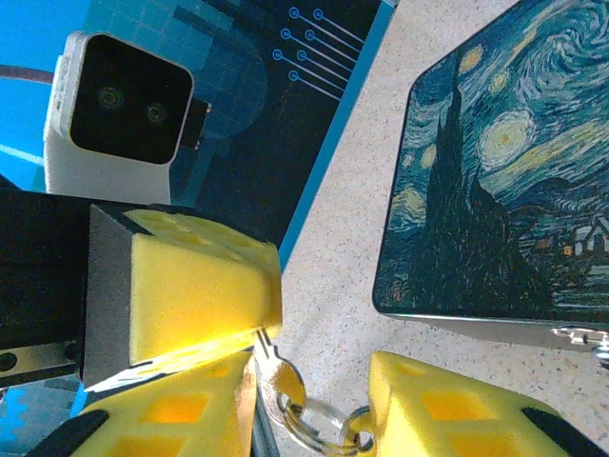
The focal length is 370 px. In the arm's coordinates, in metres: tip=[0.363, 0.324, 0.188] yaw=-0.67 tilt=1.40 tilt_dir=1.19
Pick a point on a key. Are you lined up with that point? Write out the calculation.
Key: pixel (264, 346)
Going straight down, the gripper lands at: (540, 429)
Offset right in the image ≈ -0.006 m
Offset up in the image ≈ 0.006 m
Image right, in the arm's axes = (cos(yaw), sin(yaw)) = (cos(-0.67), sin(-0.67)) = (0.784, -0.621)
Image up, in the arm's axes = (-sin(yaw), cos(yaw)) = (0.621, 0.784)
Move = offset right * image right + offset up * image up = -0.006 * (0.784, -0.621) + 0.006 * (0.621, 0.784) = (-0.001, 0.008) m
Target = tip + move = (0.363, 0.324) + (-0.001, 0.008) = (0.362, 0.332) m
Distance to move = sqrt((-0.001)^2 + 0.008^2) = 0.008 m
Lined up (within 0.02 m)? 0.008 < 0.02, so yes
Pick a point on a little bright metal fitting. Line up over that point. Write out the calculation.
Little bright metal fitting: pixel (582, 335)
Going straight down, the gripper lands at: (540, 429)
Offset right in the image ≈ 0.025 m
Offset up in the image ≈ 0.025 m
Image right, in the arm's axes = (cos(yaw), sin(yaw)) = (cos(-0.67), sin(-0.67)) = (0.784, -0.621)
Image up, in the arm's axes = (-sin(yaw), cos(yaw)) = (0.621, 0.784)
Move = offset right * image right + offset up * image up = 0.025 * (0.784, -0.621) + 0.025 * (0.621, 0.784) = (0.035, 0.004) m
Target = tip + move = (0.363, 0.324) + (0.035, 0.004) = (0.398, 0.328) m
Distance to move = sqrt(0.035^2 + 0.004^2) = 0.035 m
Lined up before the move (within 0.02 m)? 0.035 >= 0.02, so no
